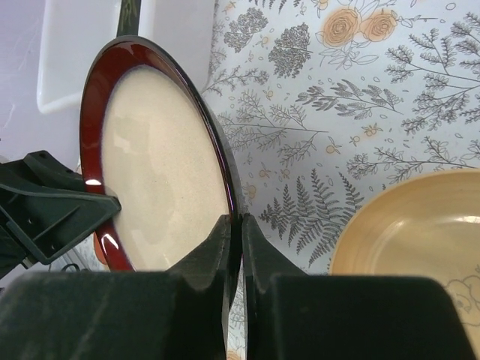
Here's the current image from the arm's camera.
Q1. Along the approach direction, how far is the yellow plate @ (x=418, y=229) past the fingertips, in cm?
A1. 4.4 centimeters or so.

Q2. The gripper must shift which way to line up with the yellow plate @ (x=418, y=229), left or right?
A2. Right, that's it.

